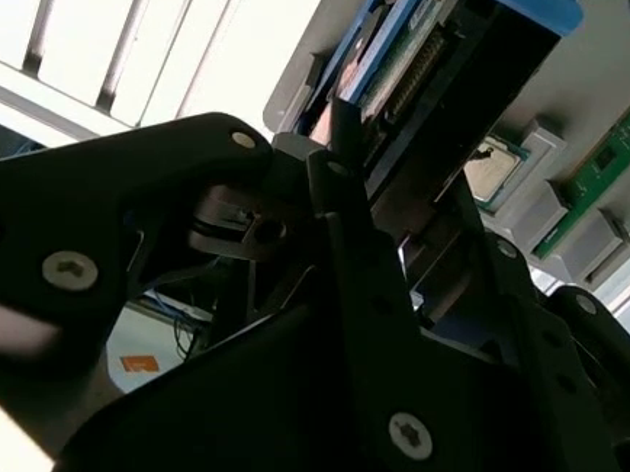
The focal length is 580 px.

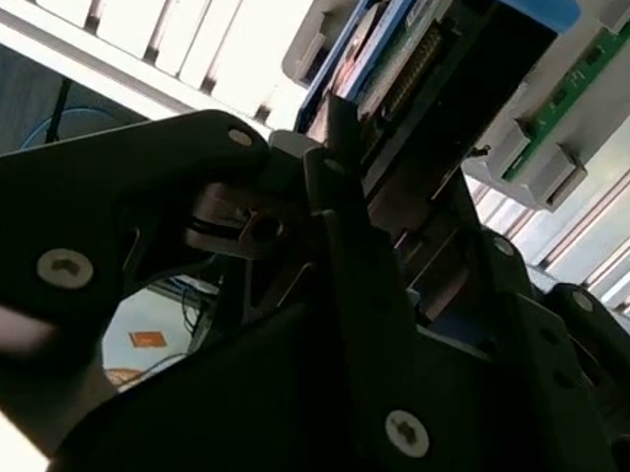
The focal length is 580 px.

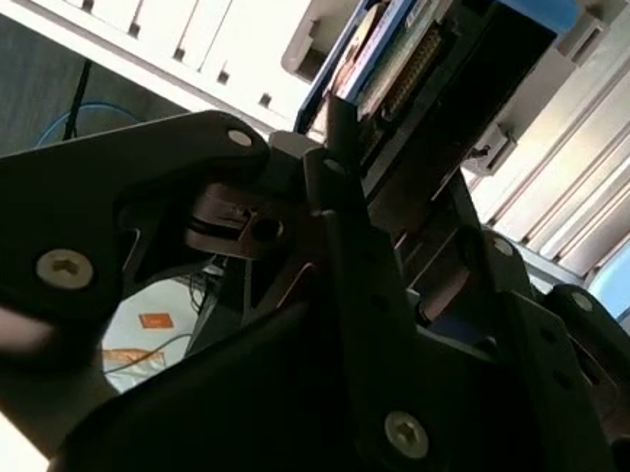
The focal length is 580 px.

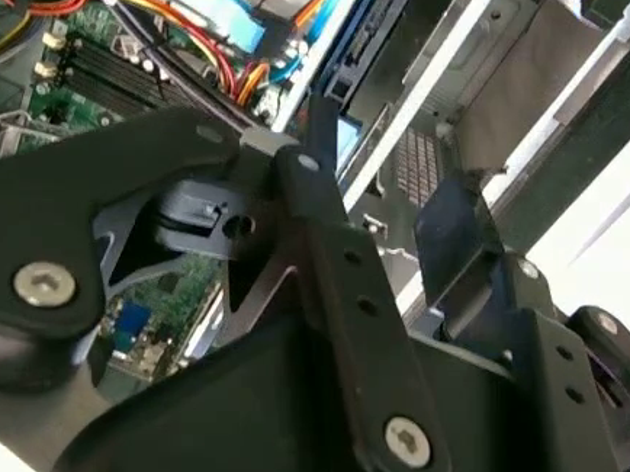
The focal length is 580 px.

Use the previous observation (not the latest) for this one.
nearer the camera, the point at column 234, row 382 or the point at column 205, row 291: the point at column 234, row 382
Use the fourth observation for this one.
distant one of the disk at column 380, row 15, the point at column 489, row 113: the point at column 489, row 113
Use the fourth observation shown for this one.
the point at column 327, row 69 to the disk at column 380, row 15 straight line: 2.9 cm
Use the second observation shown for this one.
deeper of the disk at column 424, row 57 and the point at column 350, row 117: the point at column 350, row 117
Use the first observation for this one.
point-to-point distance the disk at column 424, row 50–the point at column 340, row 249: 5.9 cm
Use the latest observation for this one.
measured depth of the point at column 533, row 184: 19.5 cm
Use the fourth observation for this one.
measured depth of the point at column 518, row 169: 19.9 cm
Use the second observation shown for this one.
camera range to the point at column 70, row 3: 35.0 cm
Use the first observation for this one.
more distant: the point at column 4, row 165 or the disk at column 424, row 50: the disk at column 424, row 50
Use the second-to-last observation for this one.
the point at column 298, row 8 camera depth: 43.8 cm
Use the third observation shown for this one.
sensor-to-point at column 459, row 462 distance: 7.3 cm
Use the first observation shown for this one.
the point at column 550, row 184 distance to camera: 29.3 cm
